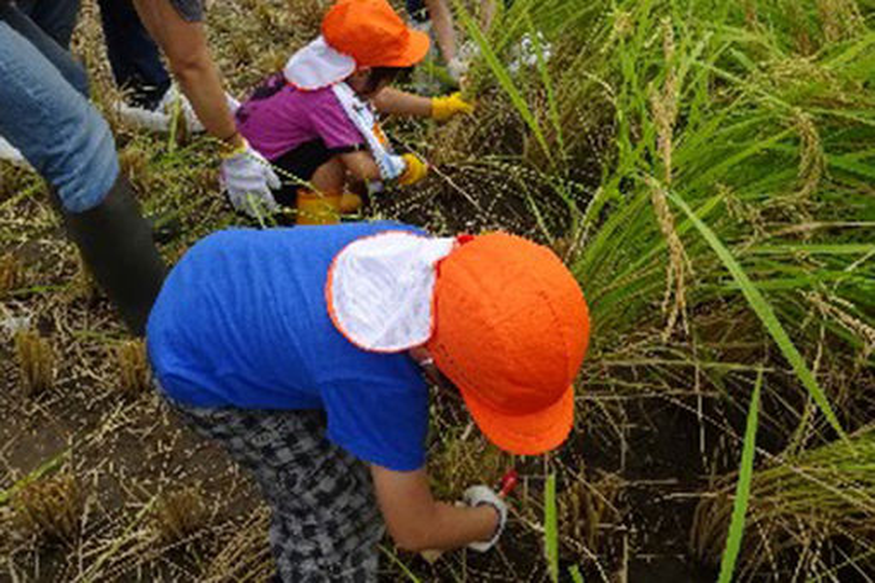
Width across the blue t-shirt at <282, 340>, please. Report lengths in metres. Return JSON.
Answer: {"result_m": 0.35}
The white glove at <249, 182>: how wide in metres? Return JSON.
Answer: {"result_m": 0.12}
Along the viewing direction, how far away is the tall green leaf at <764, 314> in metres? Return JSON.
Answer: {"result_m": 1.51}
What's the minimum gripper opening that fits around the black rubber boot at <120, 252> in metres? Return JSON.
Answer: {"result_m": 0.11}
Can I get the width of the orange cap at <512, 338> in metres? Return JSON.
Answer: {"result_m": 0.17}
